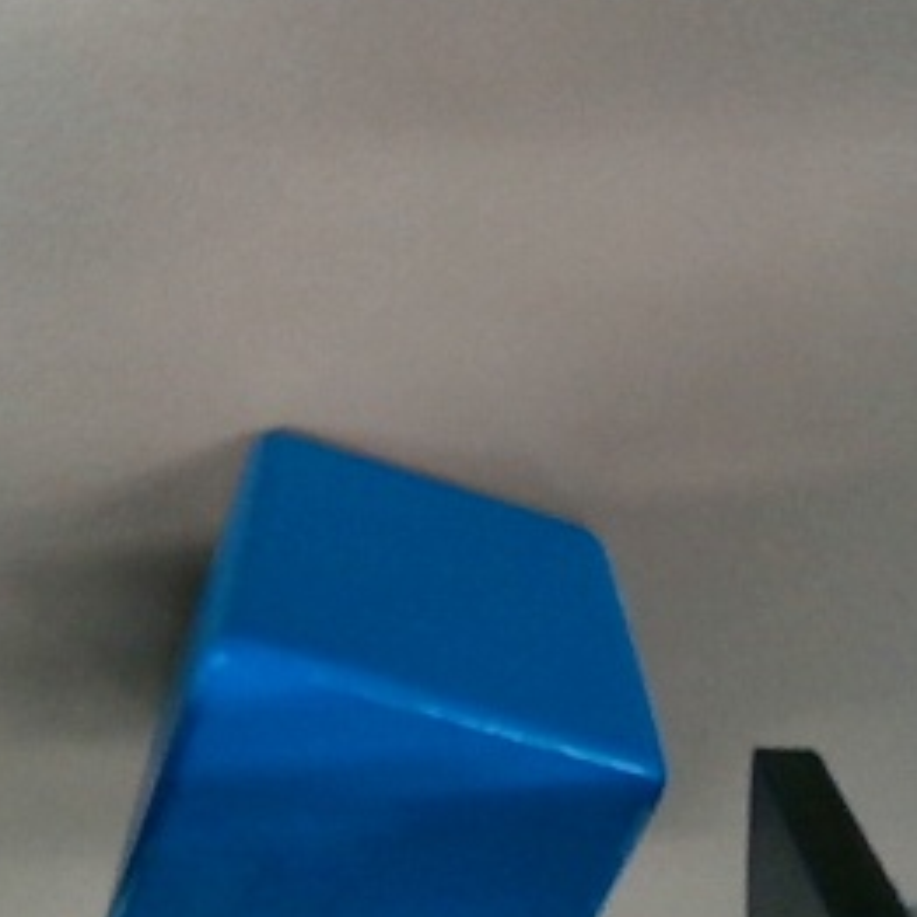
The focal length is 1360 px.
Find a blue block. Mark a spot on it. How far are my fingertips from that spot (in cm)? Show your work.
Where the fingertips would meet: pixel (367, 782), depth ≈ 16.4 cm
Blue block: pixel (404, 764), depth ≈ 13.3 cm
Ahead = object depth − fingertip depth = 13.3 − 16.4 = -3.1 cm
Right of the fingertips ≈ 0.6 cm
Down from the fingertips ≈ -1.3 cm
Straight-line distance = √(ahead² + right² + down²) = √((-3.1)² + 0.6² + (-1.3)²) = 3.4 cm
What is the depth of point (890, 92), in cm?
16.3
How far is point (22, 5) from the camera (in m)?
0.156
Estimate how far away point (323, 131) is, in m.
0.162
